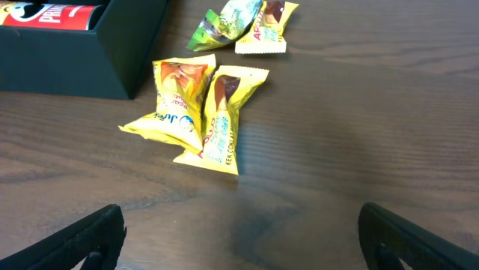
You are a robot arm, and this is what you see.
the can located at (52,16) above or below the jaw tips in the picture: above
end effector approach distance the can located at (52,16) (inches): 5
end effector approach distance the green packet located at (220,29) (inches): 8
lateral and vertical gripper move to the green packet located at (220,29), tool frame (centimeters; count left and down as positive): 2, -7
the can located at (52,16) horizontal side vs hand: left
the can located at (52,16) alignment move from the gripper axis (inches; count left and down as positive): 6, -3
